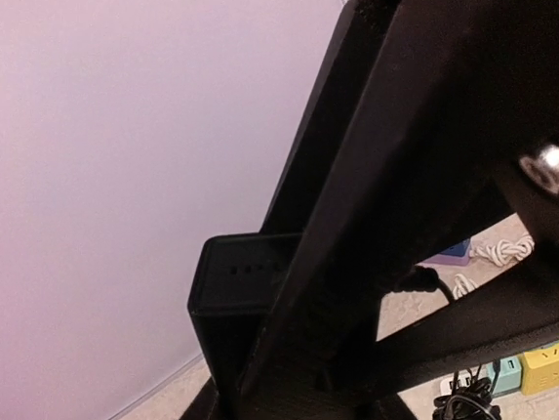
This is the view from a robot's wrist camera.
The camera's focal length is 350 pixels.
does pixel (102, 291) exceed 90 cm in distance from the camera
No.

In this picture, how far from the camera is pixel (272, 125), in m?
Roughly 0.683 m.

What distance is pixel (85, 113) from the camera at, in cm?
Around 49.1 cm.

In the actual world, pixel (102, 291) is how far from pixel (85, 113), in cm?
Around 30.6 cm, point to point.

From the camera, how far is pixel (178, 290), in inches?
It's about 24.6 in away.

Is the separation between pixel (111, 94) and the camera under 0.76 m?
Yes.

